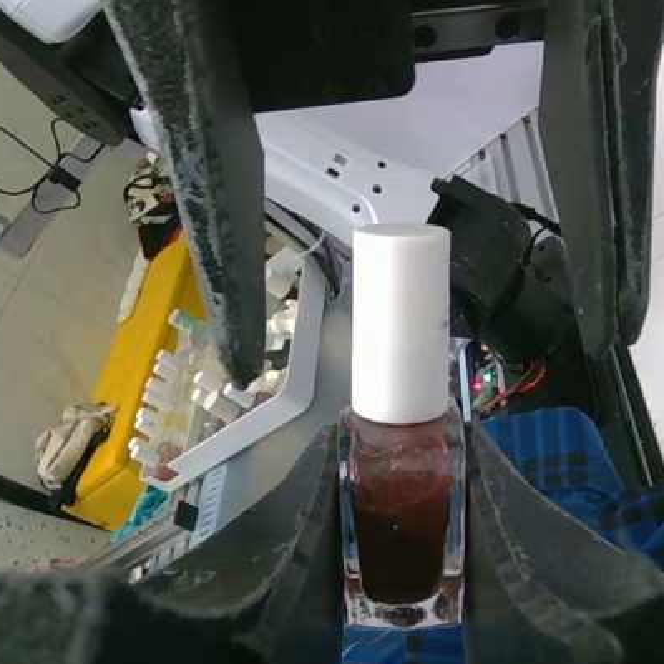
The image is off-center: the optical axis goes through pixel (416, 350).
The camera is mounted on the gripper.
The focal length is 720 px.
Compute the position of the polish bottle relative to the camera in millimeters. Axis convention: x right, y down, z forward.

(-2, 12, 114)

